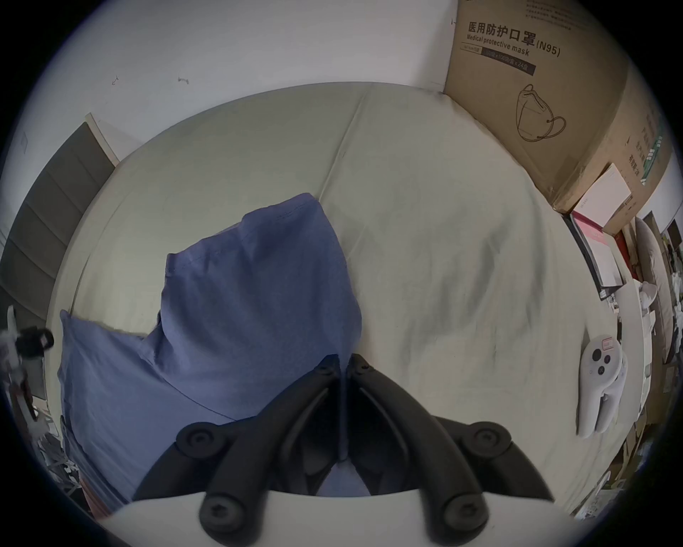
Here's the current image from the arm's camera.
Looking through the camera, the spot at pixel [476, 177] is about 21.7cm away.
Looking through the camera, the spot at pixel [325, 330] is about 13.8cm away.
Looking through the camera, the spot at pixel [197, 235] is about 18.2cm away.
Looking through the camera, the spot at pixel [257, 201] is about 19.8cm away.
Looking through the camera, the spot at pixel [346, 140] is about 24.8cm away.
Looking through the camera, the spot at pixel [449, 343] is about 13.1cm away.
